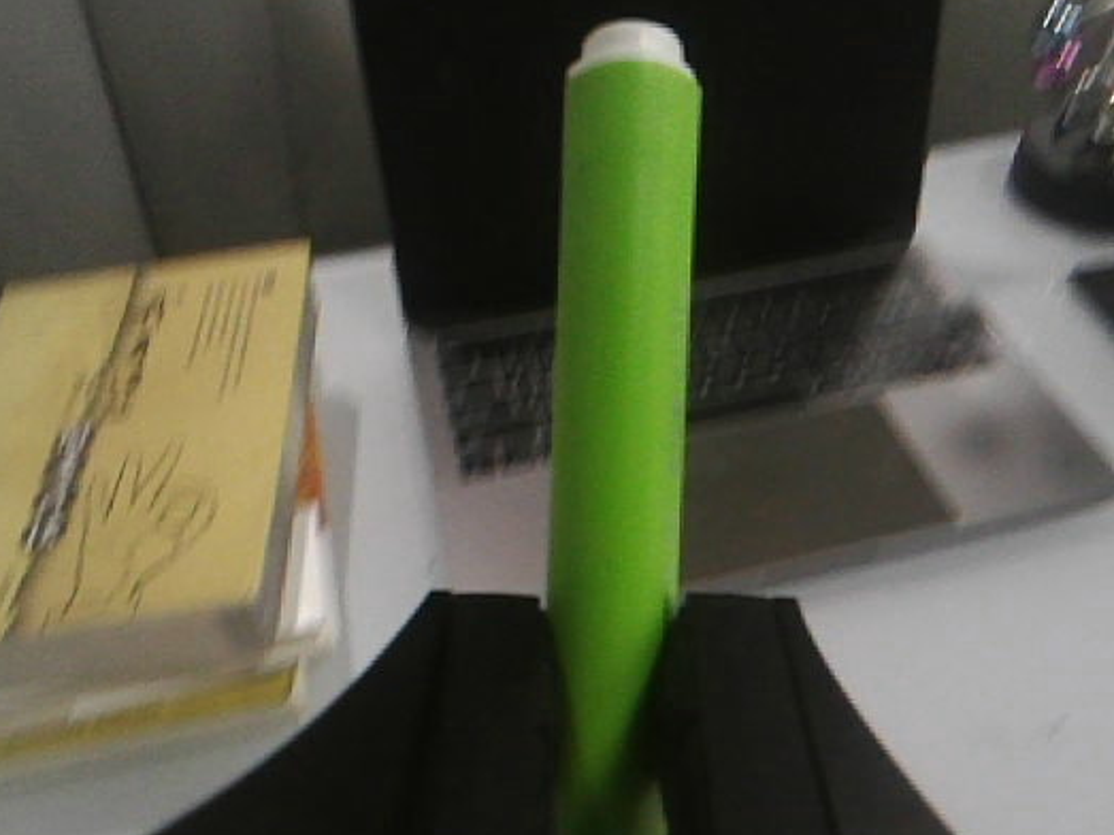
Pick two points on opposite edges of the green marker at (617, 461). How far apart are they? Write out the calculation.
True size ≈ 1.4 cm
Opposite edges: (552, 459), (681, 464)
Size in pixels = sqrt((681 - 552)^2 + (464 - 459)^2) = 129 px
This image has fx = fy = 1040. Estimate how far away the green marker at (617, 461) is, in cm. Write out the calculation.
Distance = focal length * true size / size in pixels = 1040 * 1.4 / 129 = 11.3 cm
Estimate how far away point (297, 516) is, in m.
0.43
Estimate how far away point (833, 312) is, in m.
0.57
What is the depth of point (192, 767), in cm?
39.3
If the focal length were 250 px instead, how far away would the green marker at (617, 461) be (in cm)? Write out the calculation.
Distance = focal length * true size / size in pixels = 250 * 1.4 / 129 = 2.7 cm
